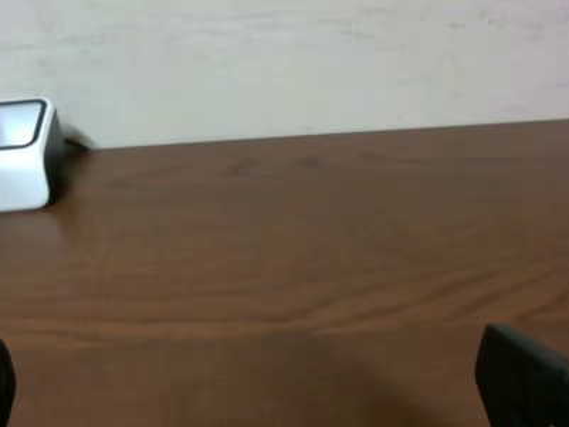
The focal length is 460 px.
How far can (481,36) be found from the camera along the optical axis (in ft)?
1.871

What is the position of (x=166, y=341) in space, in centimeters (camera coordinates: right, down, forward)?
(-8.1, 8.8, 31.0)

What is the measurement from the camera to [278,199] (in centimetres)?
47.1

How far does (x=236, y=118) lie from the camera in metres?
0.588

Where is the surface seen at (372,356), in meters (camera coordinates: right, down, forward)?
(0.055, 0.091, 0.301)

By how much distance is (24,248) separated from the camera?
15.77 inches

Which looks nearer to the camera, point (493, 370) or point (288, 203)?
point (493, 370)

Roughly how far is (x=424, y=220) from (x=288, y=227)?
124mm

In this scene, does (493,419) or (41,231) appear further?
(41,231)

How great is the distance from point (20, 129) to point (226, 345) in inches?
13.39

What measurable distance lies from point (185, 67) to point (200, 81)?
25 mm

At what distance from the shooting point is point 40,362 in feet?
0.955

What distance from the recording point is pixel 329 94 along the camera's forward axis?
58.5 centimetres

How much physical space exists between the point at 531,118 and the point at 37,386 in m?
0.639

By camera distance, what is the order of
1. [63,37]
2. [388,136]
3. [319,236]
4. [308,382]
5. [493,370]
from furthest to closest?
[388,136] > [63,37] > [319,236] > [308,382] > [493,370]

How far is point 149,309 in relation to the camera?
13.20 inches

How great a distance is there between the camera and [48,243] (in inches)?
16.02

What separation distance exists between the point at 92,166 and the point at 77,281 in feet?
0.734

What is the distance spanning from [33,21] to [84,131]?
140mm

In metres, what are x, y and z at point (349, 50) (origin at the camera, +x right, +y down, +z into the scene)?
(0.077, -0.196, 0.560)

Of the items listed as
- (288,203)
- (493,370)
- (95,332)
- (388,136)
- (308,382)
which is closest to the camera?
(493,370)

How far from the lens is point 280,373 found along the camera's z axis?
11.36 inches

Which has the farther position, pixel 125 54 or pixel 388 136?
pixel 388 136
